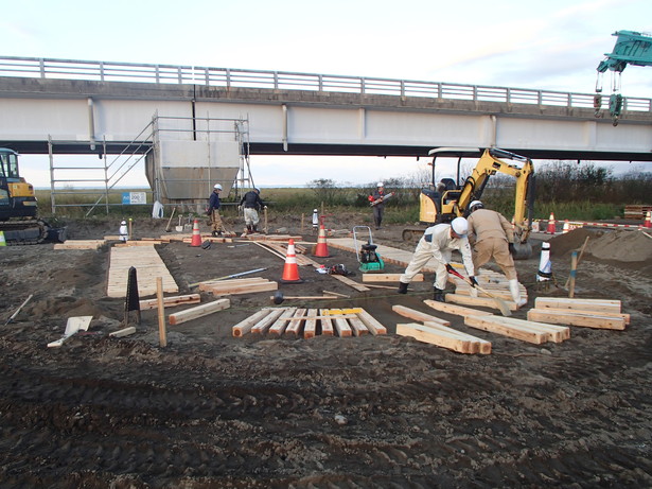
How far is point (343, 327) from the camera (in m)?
6.324
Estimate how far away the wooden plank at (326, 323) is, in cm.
634.4
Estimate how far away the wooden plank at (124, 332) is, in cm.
615.6
